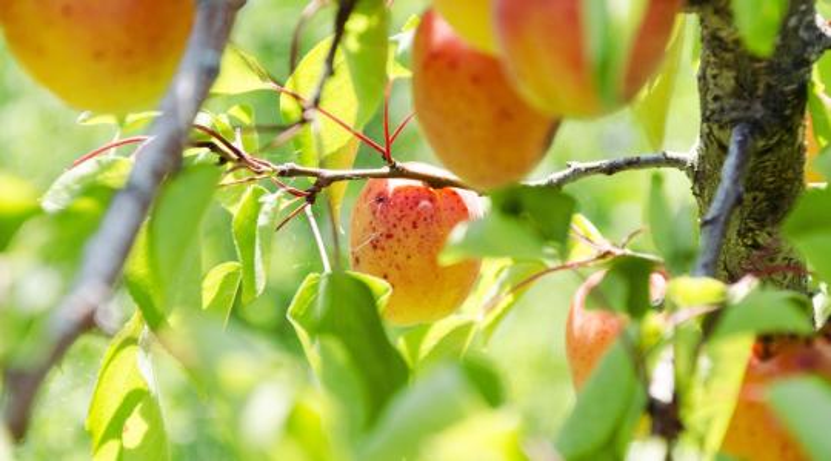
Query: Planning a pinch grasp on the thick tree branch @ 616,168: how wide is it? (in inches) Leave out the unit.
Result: 0.2
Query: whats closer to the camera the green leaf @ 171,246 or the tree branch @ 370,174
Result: green leaf
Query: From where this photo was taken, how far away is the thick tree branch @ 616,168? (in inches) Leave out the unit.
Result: 34.3
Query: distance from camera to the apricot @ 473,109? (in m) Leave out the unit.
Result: 0.676
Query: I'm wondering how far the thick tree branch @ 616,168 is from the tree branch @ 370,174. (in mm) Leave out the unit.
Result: 90
